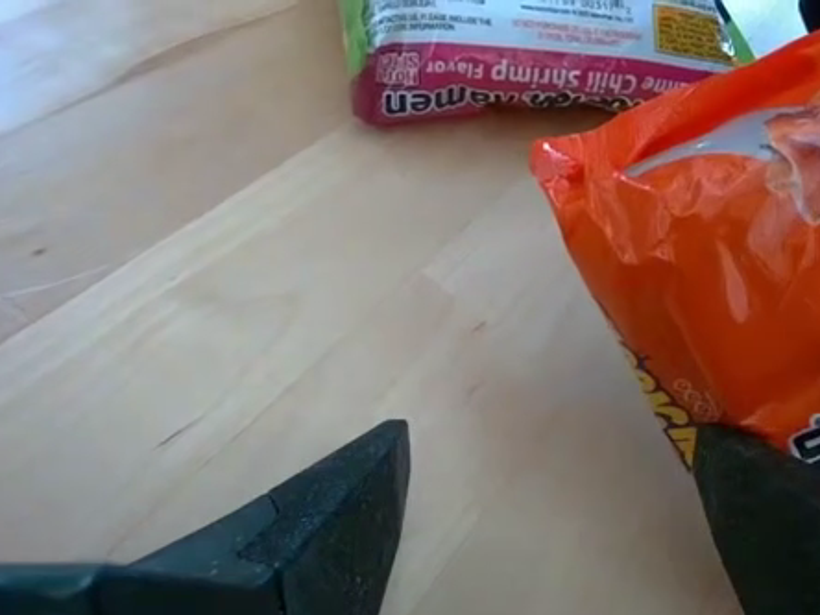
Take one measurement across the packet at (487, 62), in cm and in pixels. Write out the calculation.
Actual span ~ 11.6 cm
Edge pixels: (349, 62), (732, 62)
Apparent span = 732 - 349 = 383 px
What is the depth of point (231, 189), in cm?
15.3
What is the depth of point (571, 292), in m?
0.164
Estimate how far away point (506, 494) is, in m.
0.128
